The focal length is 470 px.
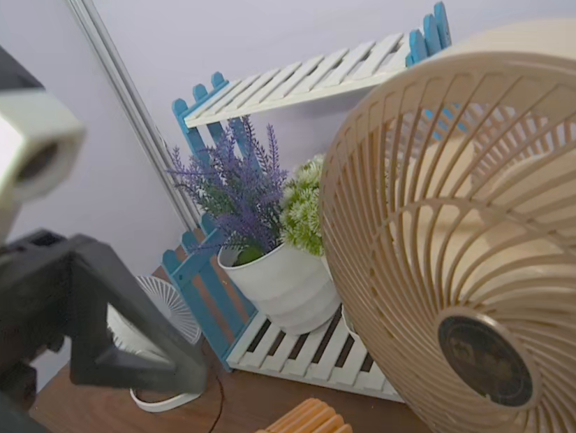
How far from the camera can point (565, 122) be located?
0.488 feet

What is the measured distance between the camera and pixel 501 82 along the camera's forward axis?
0.517 ft

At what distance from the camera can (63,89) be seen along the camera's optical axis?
811 millimetres

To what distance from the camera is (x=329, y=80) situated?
448mm

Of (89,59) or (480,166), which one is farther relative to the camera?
(89,59)

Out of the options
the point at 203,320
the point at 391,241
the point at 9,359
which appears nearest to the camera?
the point at 9,359

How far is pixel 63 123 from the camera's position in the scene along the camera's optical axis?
153 millimetres

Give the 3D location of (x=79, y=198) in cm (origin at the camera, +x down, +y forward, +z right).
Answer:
(-3.1, 83.5, -38.2)

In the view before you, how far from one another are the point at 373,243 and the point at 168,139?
76.8 cm

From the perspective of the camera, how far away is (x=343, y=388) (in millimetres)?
489

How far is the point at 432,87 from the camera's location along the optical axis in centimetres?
17.8

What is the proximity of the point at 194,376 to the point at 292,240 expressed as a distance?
0.287 m

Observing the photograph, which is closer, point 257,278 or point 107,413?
point 257,278

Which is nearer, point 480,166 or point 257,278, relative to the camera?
point 480,166

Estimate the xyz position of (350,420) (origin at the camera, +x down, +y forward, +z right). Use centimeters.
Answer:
(18.4, 46.3, 6.0)

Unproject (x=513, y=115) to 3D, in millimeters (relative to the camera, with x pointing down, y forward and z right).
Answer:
(-31, 158, 73)

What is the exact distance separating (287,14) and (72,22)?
430mm

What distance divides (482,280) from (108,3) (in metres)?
0.823

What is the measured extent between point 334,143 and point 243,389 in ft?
1.265

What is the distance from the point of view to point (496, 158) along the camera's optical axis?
0.170 metres

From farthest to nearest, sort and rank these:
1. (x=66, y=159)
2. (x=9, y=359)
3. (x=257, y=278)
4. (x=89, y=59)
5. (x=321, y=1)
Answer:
(x=89, y=59) > (x=321, y=1) > (x=257, y=278) > (x=9, y=359) > (x=66, y=159)

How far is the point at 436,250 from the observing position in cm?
20.7

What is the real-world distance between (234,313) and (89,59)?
1.807 ft
